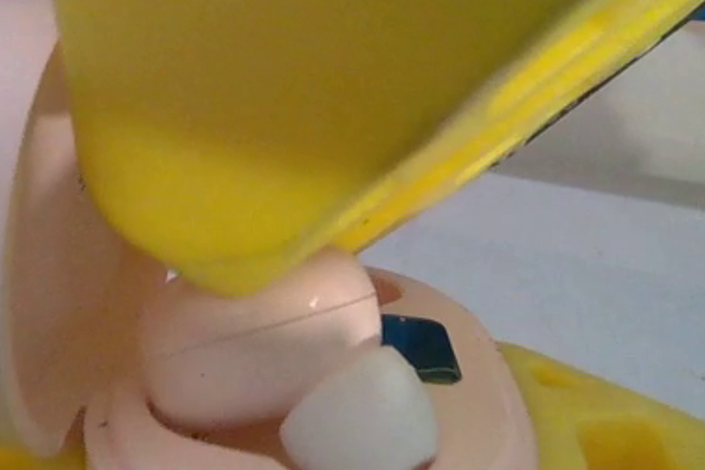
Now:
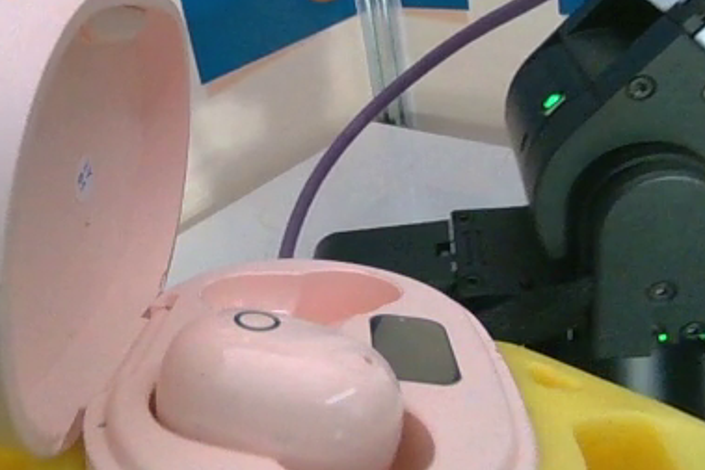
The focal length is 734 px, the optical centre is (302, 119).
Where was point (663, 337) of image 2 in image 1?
hidden
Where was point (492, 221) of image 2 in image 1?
moved
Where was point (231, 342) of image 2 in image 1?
moved
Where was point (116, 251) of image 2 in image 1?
moved
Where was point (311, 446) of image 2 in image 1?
moved
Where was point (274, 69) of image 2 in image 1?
hidden
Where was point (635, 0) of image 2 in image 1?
moved
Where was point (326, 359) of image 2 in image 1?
moved
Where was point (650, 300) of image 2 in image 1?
hidden
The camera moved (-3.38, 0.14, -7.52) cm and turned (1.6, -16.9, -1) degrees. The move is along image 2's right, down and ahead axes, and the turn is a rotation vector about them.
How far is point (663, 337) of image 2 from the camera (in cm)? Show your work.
In image 1: hidden, so can't triangulate
Estimated depth ≈ 18.7 cm
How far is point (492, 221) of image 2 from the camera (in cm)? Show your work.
In image 1: it moved, so can't triangulate
Estimated depth ≈ 24.5 cm
